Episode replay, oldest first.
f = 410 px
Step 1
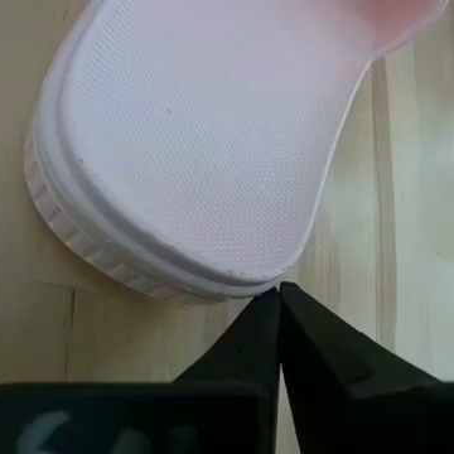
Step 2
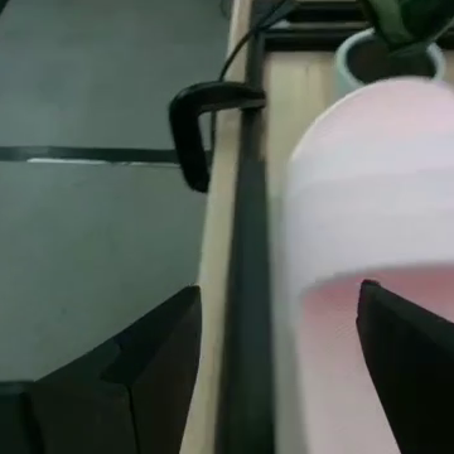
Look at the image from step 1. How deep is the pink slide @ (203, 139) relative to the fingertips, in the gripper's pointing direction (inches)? 0.6 inches
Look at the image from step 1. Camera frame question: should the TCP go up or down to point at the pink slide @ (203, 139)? up
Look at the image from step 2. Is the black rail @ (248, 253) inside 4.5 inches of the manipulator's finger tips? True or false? false
